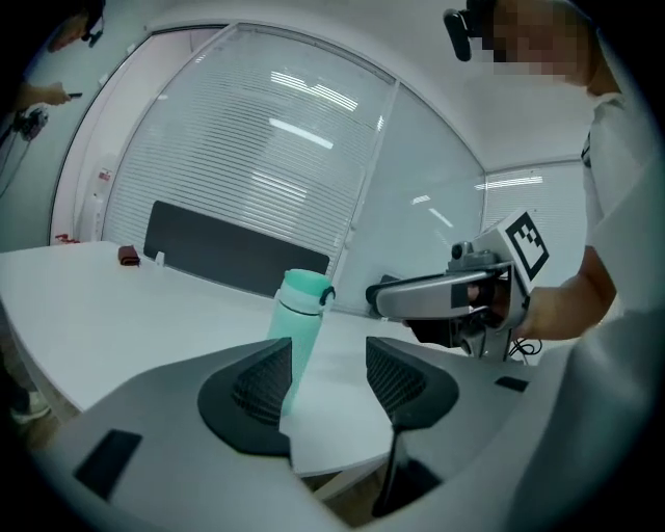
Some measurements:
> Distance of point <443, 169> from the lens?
35.1 inches.
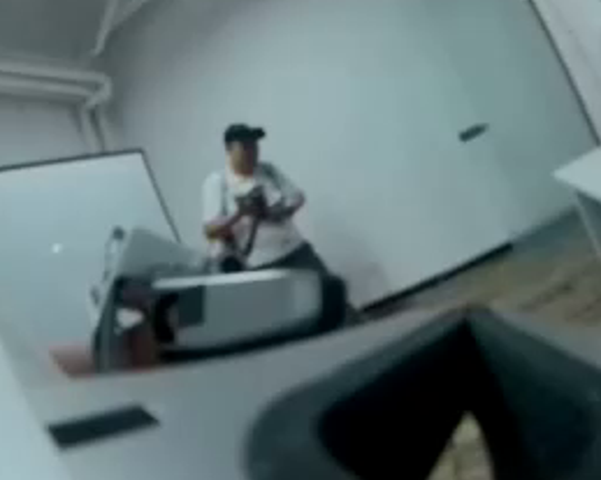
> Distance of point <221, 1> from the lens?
116.4 inches.
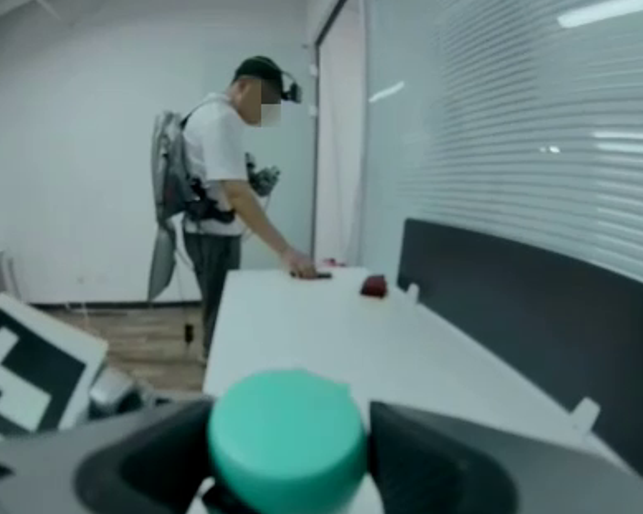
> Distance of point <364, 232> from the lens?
45.9 inches.
